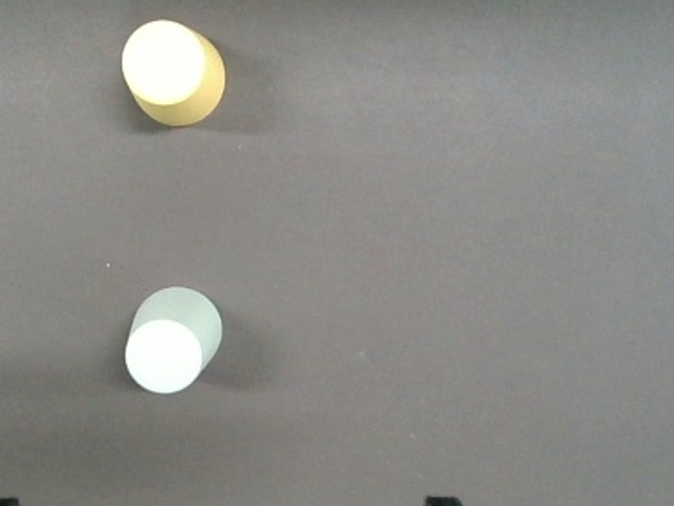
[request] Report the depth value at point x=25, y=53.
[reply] 53.2 centimeters
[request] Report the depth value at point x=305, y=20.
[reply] 55.4 centimeters
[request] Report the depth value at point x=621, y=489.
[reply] 63.1 centimeters
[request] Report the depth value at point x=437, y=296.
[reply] 59.2 centimeters
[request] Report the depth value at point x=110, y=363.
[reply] 57.0 centimeters
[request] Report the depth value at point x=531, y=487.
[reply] 62.2 centimeters
